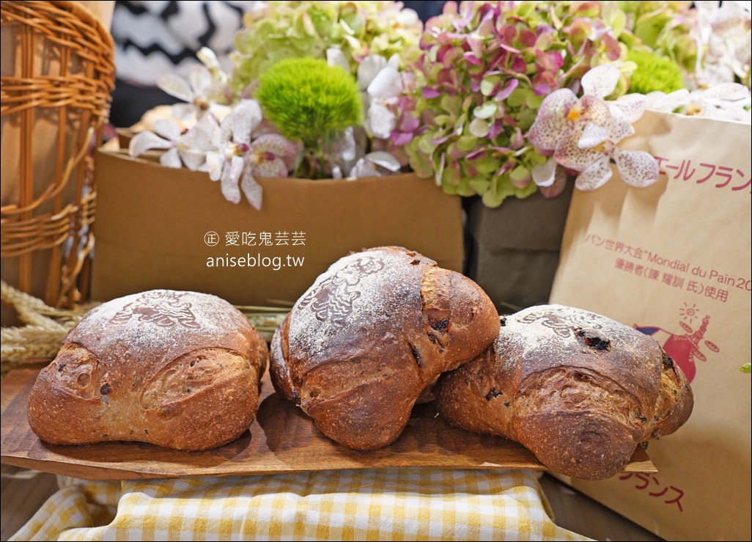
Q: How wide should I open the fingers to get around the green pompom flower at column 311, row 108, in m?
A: 0.068 metres
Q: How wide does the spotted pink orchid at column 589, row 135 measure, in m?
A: 0.097 metres
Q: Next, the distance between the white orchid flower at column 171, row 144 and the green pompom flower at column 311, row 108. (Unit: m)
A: 0.132 metres
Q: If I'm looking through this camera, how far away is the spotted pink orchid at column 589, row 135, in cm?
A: 64.8 centimetres
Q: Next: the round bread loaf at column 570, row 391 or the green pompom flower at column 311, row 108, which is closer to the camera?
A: the round bread loaf
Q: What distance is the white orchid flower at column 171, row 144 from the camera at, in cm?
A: 71.0 centimetres
